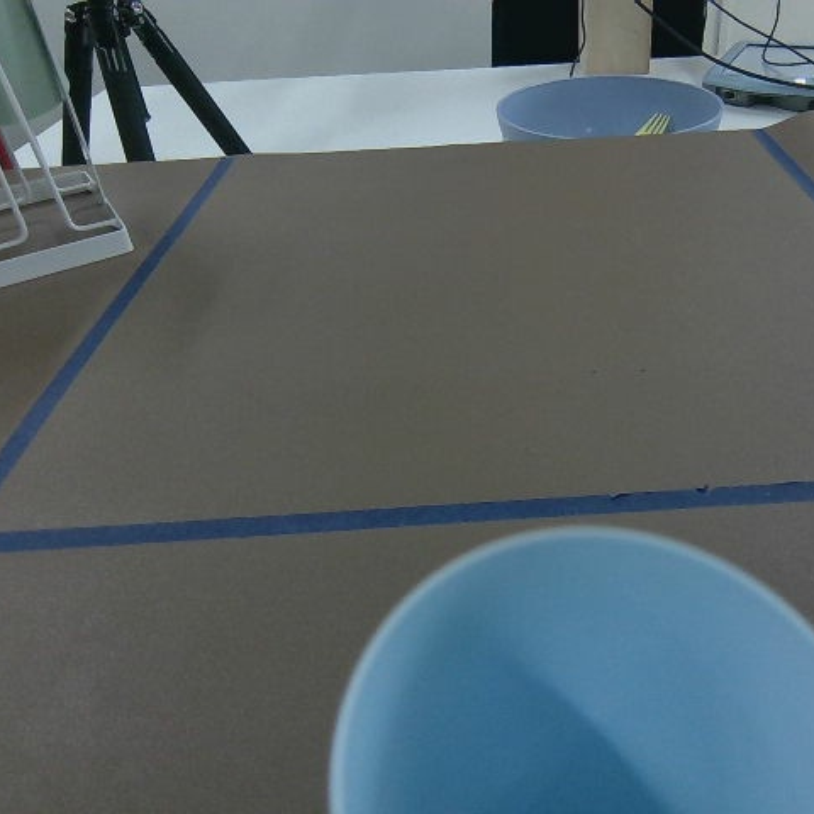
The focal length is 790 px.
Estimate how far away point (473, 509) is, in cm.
27.8
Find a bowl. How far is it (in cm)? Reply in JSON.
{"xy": [584, 105], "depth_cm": 76.2}
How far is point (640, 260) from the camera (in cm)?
42.9
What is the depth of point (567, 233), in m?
0.461
